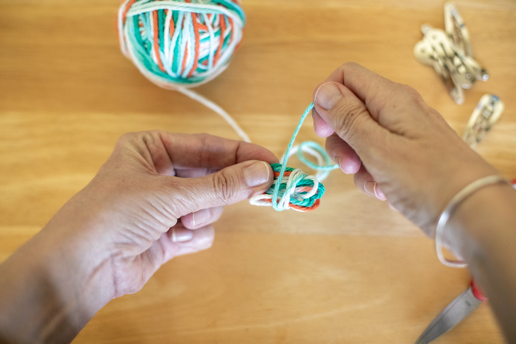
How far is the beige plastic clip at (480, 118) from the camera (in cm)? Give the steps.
Opposite edges: (497, 96), (466, 143)
True span ≈ 3.7 cm
Apparent span = sqrt((497 - 466)^2 + (143 - 96)^2) = 56 px
Focal length ≈ 600 px
Distance = focal length * true span / apparent span = 600 * 3.7 / 56 = 39.6 cm
